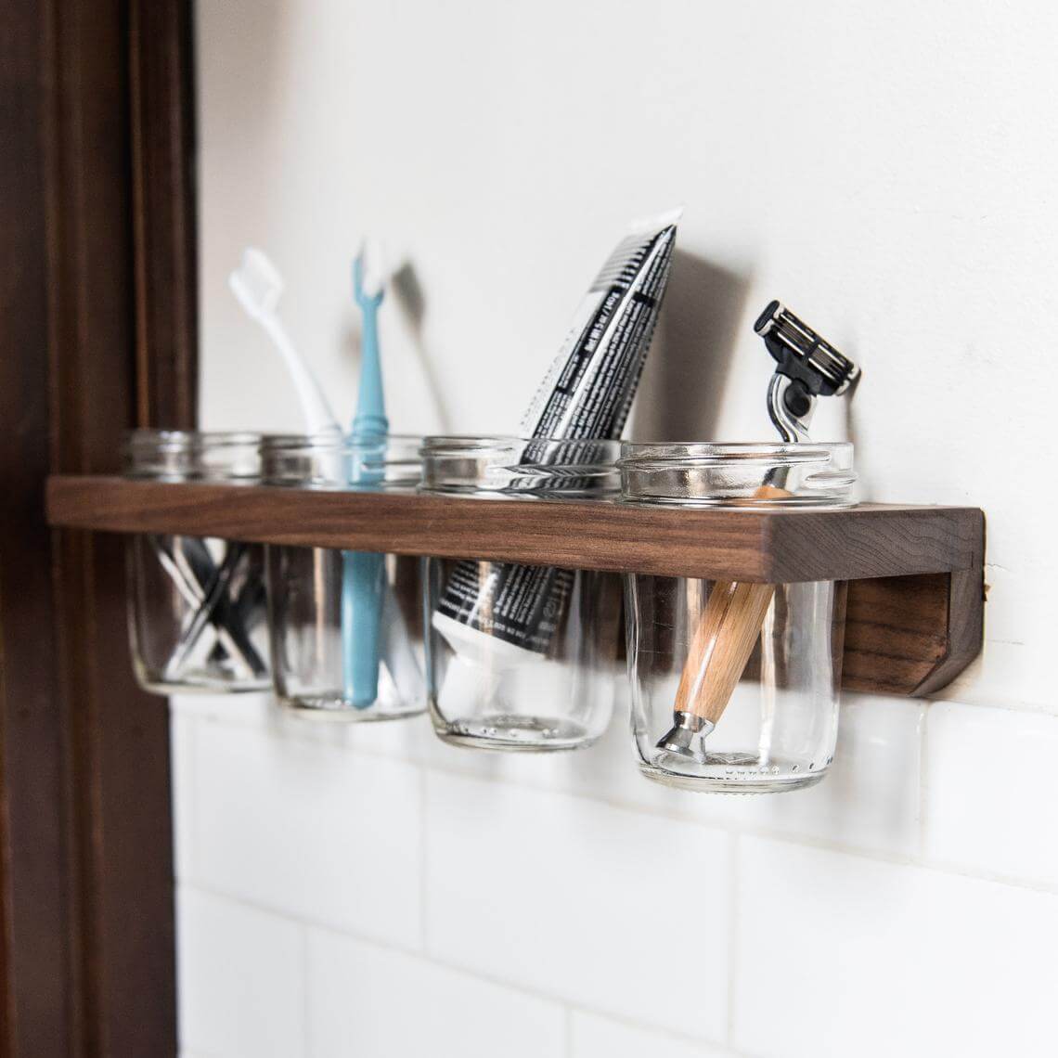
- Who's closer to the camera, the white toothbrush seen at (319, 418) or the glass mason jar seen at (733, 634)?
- The glass mason jar.
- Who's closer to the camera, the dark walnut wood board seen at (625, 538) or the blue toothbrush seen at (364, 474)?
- The dark walnut wood board.
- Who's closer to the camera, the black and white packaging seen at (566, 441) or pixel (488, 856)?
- The black and white packaging seen at (566, 441).
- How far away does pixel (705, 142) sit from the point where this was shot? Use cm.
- 77.2 centimeters.
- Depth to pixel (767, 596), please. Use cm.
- 67.9 centimeters.
